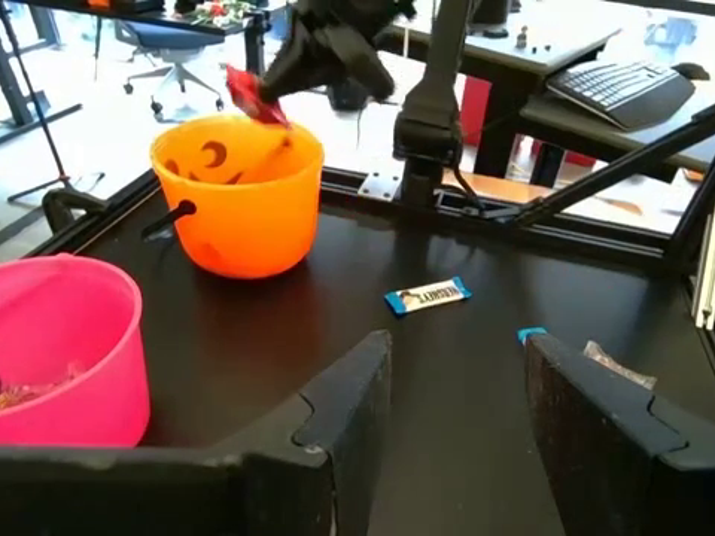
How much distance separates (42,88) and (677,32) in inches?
154.58

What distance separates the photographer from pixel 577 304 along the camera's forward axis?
1.788 feet

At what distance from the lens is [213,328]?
0.491 meters

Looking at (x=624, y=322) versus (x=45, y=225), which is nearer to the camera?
(x=624, y=322)

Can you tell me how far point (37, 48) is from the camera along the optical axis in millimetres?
3679

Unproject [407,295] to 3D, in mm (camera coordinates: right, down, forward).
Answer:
(57, 31, 536)

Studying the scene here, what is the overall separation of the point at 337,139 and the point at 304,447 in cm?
290.8

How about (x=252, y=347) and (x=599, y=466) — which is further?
(x=252, y=347)

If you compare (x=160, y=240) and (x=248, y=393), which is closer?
(x=248, y=393)

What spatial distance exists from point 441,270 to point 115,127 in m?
2.824

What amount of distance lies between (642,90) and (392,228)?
2.167 feet

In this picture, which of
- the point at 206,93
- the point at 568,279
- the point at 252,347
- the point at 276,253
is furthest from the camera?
the point at 206,93

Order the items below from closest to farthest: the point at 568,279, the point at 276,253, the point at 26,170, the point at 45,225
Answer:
the point at 276,253, the point at 568,279, the point at 45,225, the point at 26,170

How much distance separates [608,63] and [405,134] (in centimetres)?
67.4

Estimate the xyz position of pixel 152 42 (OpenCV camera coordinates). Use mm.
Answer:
(-1143, -1269, 2808)

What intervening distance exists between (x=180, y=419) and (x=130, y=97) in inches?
130.62

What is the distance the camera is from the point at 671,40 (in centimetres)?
280.0

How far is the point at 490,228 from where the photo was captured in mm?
643

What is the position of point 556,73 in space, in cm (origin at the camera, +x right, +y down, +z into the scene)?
(38.6, -37.7, 90.4)

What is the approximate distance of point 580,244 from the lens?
622 millimetres

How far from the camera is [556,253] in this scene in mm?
621

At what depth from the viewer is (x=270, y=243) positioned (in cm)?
50.4

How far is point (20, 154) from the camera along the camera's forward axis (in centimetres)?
252.5
